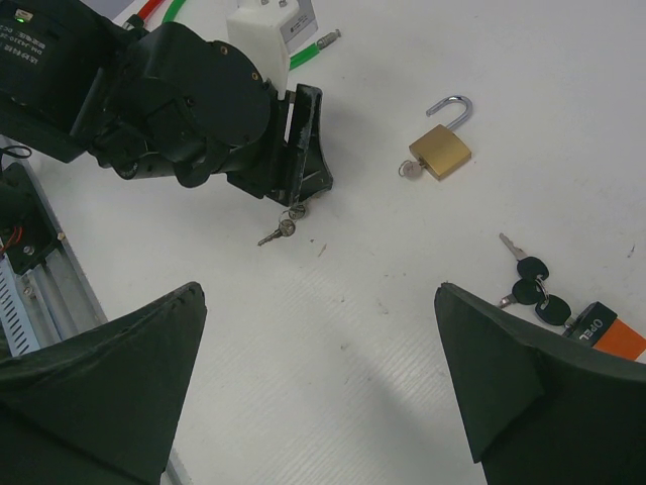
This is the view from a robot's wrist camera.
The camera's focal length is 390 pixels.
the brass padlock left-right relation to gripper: right
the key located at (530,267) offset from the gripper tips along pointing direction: 113 mm
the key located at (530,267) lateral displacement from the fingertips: right: 174 mm
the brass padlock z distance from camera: 381 mm
